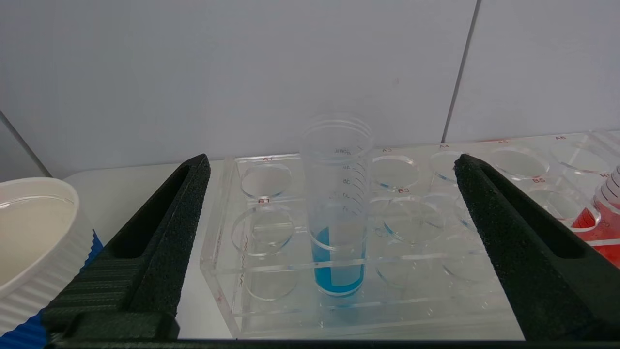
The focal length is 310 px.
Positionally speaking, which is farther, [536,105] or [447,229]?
[536,105]

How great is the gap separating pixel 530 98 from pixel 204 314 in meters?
0.34

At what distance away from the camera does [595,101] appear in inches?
11.97

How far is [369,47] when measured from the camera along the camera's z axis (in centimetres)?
25.9

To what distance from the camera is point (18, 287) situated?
127 mm

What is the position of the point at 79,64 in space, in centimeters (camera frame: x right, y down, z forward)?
(-19.5, -9.2, 26.5)

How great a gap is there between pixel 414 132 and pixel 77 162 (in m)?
0.36

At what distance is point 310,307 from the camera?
0.675ft

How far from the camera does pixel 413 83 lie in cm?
27.9

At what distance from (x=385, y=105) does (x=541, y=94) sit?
15.0 cm

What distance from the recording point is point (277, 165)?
11.64 inches

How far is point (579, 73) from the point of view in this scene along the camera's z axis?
283 millimetres

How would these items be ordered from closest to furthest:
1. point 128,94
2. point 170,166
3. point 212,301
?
1. point 212,301
2. point 128,94
3. point 170,166

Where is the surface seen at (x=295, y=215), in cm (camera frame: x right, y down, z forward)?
(-0.9, 3.5, 25.5)

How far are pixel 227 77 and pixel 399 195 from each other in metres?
0.18

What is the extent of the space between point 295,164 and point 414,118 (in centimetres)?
12.3

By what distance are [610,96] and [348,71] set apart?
0.26 meters

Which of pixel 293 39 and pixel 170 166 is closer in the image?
pixel 293 39

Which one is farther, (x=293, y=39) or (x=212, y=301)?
(x=293, y=39)

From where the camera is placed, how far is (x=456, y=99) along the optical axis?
0.29 meters

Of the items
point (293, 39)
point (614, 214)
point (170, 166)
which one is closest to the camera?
point (614, 214)

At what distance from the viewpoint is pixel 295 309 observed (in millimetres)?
206

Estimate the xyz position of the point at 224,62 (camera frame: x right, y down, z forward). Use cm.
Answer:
(-7.0, -9.4, 26.6)
